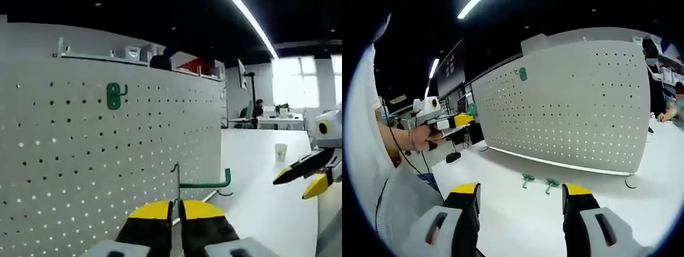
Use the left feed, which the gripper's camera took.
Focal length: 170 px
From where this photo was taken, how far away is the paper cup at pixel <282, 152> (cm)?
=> 74.6 centimeters.
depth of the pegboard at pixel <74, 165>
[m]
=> 0.222 meters.
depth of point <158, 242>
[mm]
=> 63 millimeters.
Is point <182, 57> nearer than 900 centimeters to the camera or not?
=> Yes.
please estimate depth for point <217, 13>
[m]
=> 2.618 meters.
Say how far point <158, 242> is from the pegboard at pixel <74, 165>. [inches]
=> 8.3 inches.
